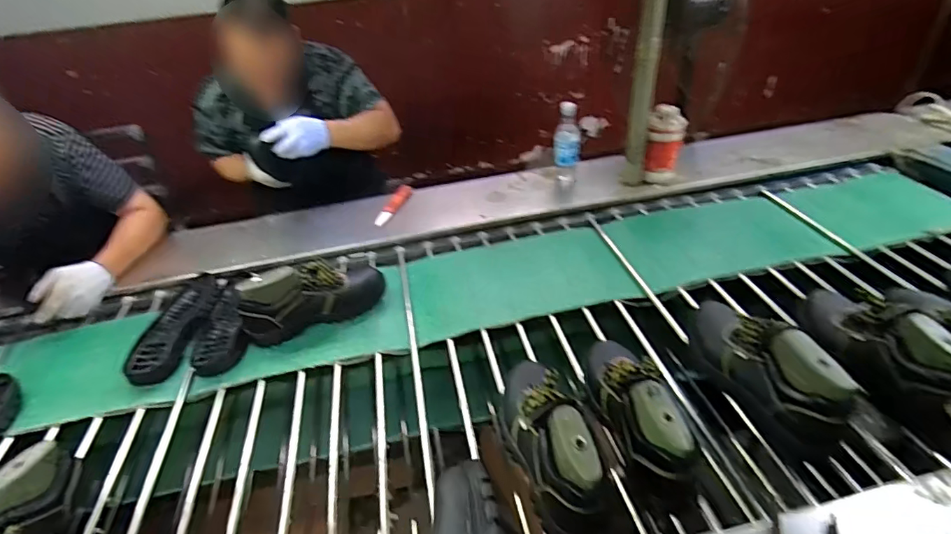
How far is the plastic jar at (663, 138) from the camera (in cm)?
133.4
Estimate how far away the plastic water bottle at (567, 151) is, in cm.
140.5
